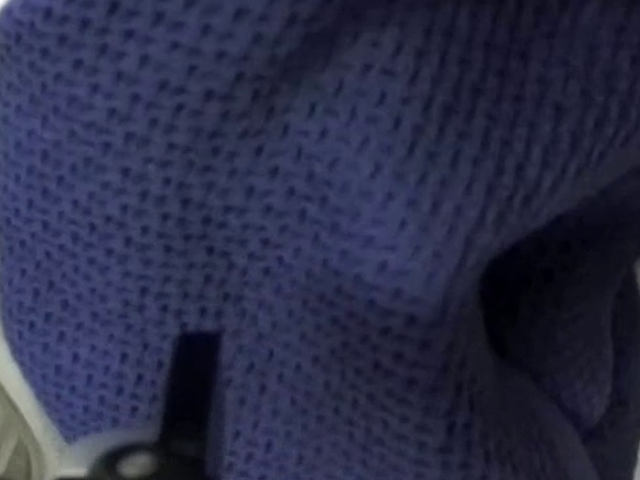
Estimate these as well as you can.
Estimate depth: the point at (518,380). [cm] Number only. 19.9
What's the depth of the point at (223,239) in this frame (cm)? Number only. 17.5
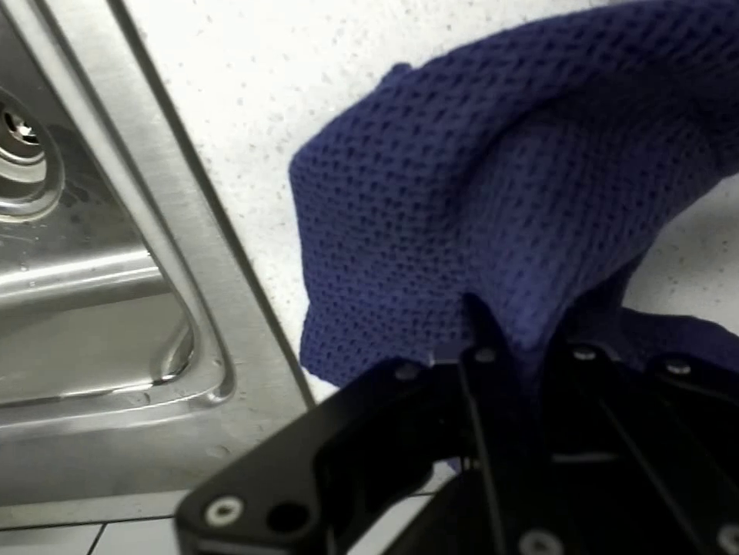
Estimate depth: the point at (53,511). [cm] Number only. 44.7
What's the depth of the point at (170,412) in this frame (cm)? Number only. 35.9
